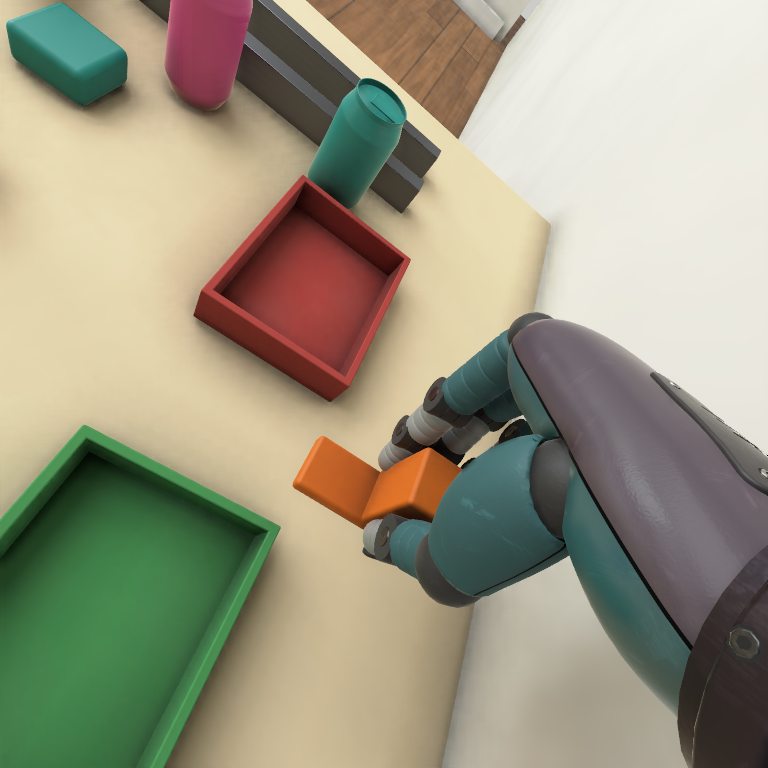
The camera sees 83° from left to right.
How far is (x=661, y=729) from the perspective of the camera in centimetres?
16.9

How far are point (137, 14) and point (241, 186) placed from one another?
15.6 cm

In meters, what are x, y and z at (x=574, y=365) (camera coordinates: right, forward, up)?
(0.046, 0.104, 0.004)

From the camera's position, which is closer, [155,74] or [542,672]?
[542,672]

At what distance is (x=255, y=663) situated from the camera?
213 millimetres

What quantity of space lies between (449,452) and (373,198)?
277mm

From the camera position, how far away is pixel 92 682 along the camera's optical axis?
0.583 feet

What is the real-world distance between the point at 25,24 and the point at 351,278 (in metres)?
0.236

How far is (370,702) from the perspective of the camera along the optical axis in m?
0.234

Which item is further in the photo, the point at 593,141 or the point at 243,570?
the point at 593,141

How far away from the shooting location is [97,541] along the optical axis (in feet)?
0.640

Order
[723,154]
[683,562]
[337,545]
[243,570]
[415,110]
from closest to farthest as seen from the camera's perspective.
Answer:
[683,562] → [243,570] → [337,545] → [723,154] → [415,110]

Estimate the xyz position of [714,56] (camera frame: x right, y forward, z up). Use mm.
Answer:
(333, 434, 330)

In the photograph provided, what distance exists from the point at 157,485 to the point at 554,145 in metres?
0.781

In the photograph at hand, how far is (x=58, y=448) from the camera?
204 millimetres

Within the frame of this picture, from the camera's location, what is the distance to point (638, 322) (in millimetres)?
309

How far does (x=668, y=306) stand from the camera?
0.962 ft

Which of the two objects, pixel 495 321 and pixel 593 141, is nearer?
pixel 495 321

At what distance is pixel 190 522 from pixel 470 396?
156 millimetres

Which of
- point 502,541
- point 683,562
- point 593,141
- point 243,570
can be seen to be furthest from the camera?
point 593,141

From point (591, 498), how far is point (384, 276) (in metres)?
0.293

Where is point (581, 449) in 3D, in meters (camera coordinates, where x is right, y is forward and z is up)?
(0.040, 0.087, -0.013)

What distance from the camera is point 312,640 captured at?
0.230 metres
